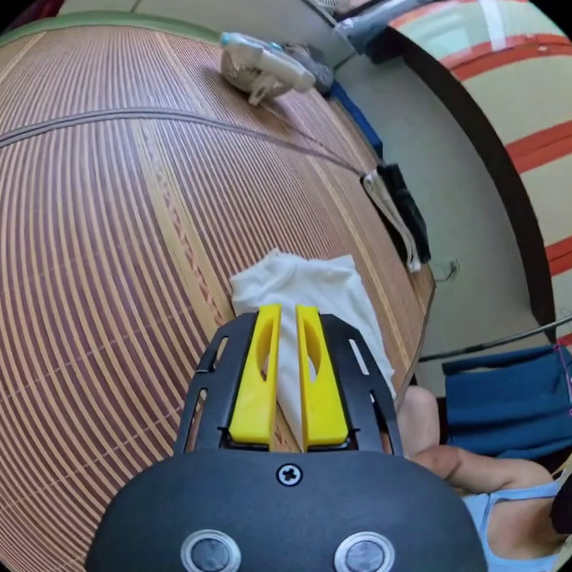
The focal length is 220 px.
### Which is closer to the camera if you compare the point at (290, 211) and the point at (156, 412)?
The point at (156, 412)

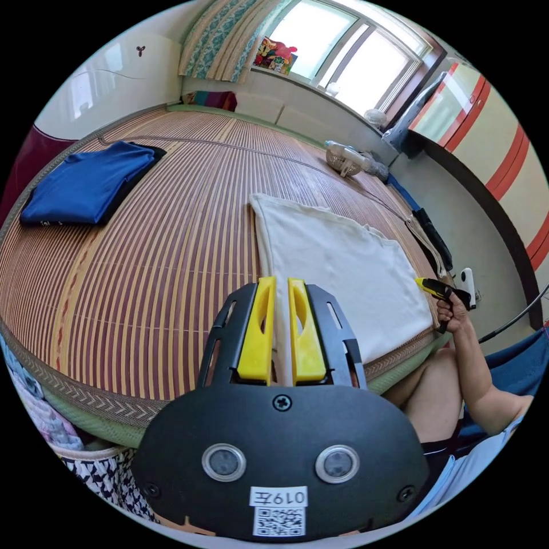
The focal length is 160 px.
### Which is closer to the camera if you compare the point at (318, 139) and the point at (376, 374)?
The point at (376, 374)

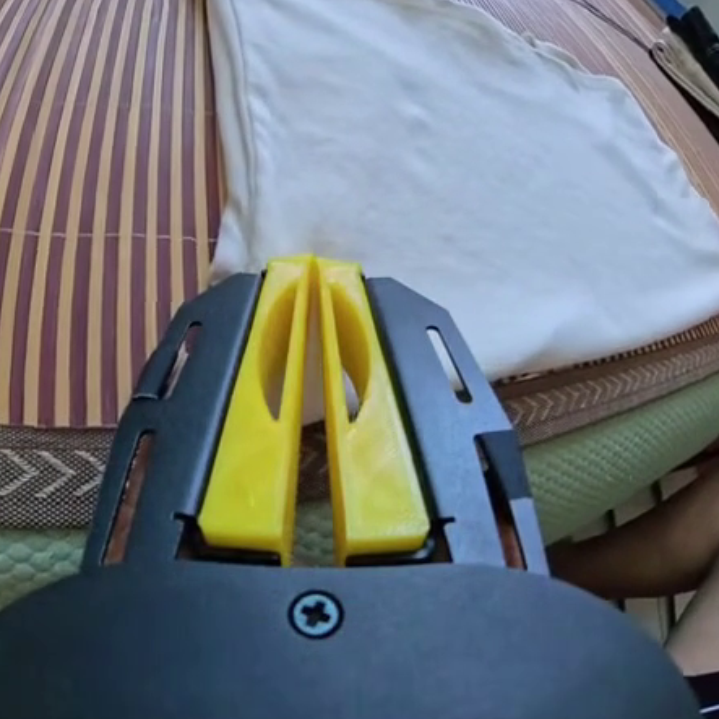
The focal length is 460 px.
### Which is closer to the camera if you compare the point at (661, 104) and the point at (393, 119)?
The point at (393, 119)

